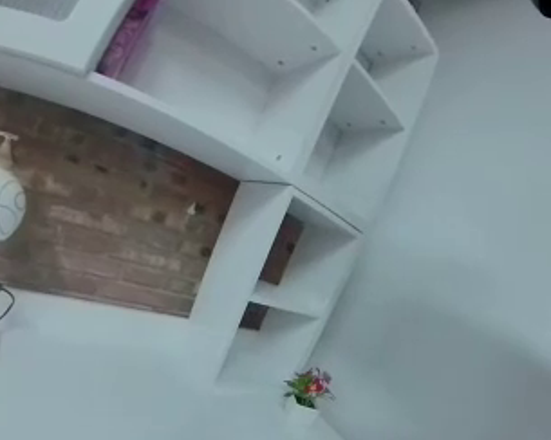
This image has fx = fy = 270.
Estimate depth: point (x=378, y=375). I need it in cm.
71.5cm
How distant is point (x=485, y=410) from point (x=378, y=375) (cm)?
32.8cm
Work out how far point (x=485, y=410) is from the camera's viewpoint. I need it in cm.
46.9cm
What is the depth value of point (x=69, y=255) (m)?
0.612m
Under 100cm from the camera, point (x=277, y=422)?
Yep
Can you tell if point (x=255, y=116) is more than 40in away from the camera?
Nope
